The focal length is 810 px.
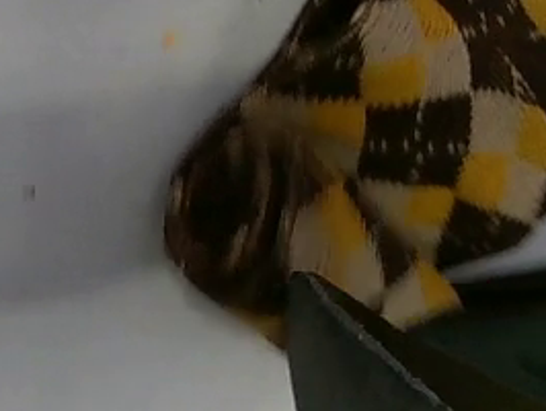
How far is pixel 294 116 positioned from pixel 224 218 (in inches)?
1.10

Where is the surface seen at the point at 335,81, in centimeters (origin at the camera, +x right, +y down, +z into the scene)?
(1.3, -2.8, 18.5)

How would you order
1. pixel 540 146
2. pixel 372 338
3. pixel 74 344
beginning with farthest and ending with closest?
1. pixel 540 146
2. pixel 74 344
3. pixel 372 338

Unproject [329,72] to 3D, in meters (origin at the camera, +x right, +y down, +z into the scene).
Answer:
(0.012, -0.030, 0.184)

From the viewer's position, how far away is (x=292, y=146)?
0.184 metres

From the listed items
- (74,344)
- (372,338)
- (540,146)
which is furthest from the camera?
(540,146)

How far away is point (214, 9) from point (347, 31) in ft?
0.102

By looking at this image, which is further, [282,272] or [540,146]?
[540,146]

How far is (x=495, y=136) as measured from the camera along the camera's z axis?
0.199 meters

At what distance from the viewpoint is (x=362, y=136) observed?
190 mm

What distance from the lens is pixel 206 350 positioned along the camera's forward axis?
7.96 inches

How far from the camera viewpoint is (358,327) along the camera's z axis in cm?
11.6

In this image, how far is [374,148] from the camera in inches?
7.54

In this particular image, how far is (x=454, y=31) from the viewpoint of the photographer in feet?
0.630

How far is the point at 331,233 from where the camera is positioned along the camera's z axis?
0.186 m

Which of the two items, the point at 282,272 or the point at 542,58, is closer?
the point at 282,272

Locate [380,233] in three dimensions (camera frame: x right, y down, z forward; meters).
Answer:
(0.024, 0.006, 0.194)

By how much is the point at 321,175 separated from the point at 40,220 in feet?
0.210

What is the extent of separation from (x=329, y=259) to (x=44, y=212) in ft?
0.211

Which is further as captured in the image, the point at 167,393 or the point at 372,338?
the point at 167,393

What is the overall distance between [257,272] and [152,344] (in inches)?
1.31

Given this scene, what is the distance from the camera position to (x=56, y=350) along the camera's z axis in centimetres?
18.0

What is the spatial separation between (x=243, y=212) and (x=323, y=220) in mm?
18
